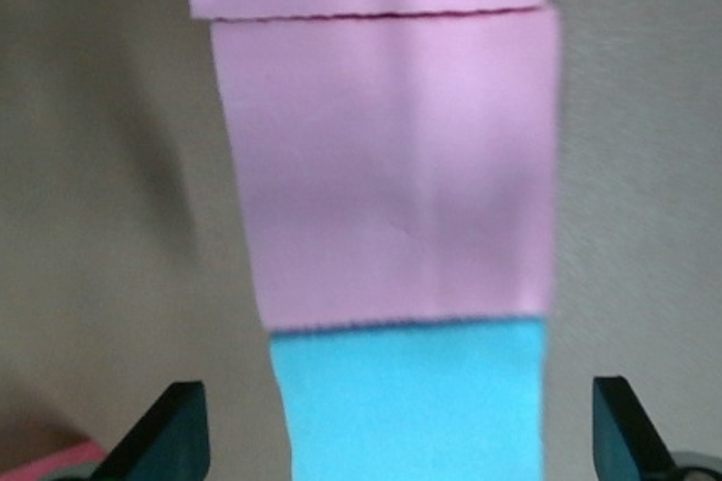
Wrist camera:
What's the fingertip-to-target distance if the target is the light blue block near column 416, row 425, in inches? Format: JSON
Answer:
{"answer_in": 0.9}
